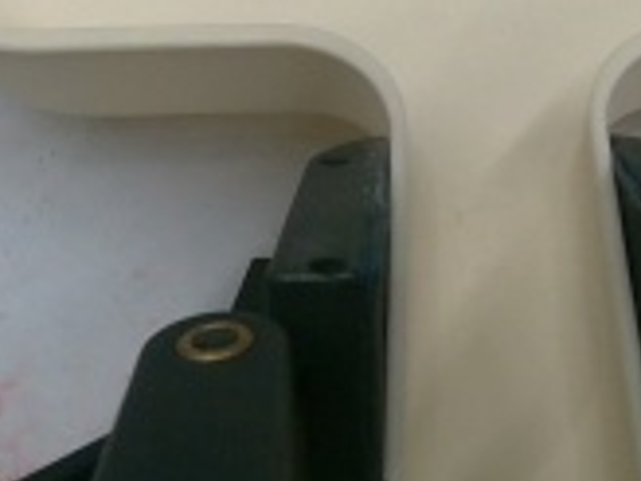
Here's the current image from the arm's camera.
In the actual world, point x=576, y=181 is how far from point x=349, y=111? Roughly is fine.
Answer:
0.03 m.
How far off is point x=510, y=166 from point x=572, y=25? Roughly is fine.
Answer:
0.02 m.
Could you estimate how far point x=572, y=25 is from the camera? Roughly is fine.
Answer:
0.11 m.
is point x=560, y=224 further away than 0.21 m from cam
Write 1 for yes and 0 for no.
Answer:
0
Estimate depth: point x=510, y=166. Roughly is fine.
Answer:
0.11 m.
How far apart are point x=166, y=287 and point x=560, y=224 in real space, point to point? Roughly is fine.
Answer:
0.06 m.
